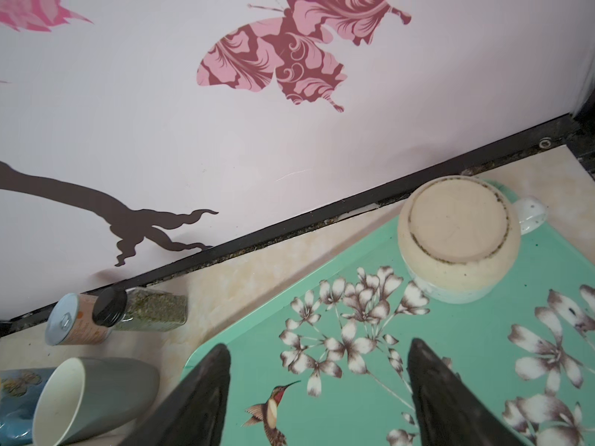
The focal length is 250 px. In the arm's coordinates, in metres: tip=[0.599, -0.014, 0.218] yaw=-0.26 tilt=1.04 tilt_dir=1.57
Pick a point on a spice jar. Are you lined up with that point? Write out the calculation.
Spice jar: at (138, 309)
Where the gripper would land if lowered vertically: (392, 359)
Error right in the image ≈ -0.299 m
Error up in the image ≈ 0.057 m
Image right, in the arm's axes = (cos(yaw), sin(yaw)) = (cos(-0.26), sin(-0.26)) = (0.966, -0.257)
Image up, in the arm's axes = (-sin(yaw), cos(yaw)) = (0.257, 0.966)
Move = error right × image right + error up × image up = -0.299 × (0.966, -0.257) + 0.057 × (0.257, 0.966) = (-0.274, 0.132) m
New position = tip + move = (0.599, -0.014) + (-0.274, 0.132) = (0.325, 0.118) m
Length of the move = √((-0.274)² + 0.132²) = 0.304 m
Lined up (within 0.02 m)? 0.304 ≥ 0.02, so no
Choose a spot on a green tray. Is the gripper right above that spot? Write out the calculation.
Green tray: at (576, 414)
Where the gripper would land if lowered vertically: (392, 359)
Error right in the image ≈ 0.129 m
Error up in the image ≈ -0.035 m
Image right, in the arm's axes = (cos(yaw), sin(yaw)) = (cos(-0.26), sin(-0.26)) = (0.966, -0.257)
Image up, in the arm's axes = (-sin(yaw), cos(yaw)) = (0.257, 0.966)
Move = error right × image right + error up × image up = 0.129 × (0.966, -0.257) + (-0.035) × (0.257, 0.966) = (0.116, -0.067) m
New position = tip + move = (0.599, -0.014) + (0.116, -0.067) = (0.715, -0.081) m
Length of the move = √(0.116² + (-0.067)²) = 0.134 m
Lined up (within 0.02 m)? 0.134 ≥ 0.02, so no
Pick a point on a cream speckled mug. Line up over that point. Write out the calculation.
Cream speckled mug: at (462, 226)
Where the gripper would land if lowered vertically: (392, 359)
Error right in the image ≈ 0.077 m
Error up in the image ≈ 0.077 m
Image right, in the arm's axes = (cos(yaw), sin(yaw)) = (cos(-0.26), sin(-0.26)) = (0.966, -0.257)
Image up, in the arm's axes = (-sin(yaw), cos(yaw)) = (0.257, 0.966)
Move = error right × image right + error up × image up = 0.077 × (0.966, -0.257) + 0.077 × (0.257, 0.966) = (0.094, 0.055) m
New position = tip + move = (0.599, -0.014) + (0.094, 0.055) = (0.693, 0.041) m
Length of the move = √(0.094² + 0.055²) = 0.109 m
Lined up before the move (within 0.02 m)? 0.109 ≥ 0.02, so no
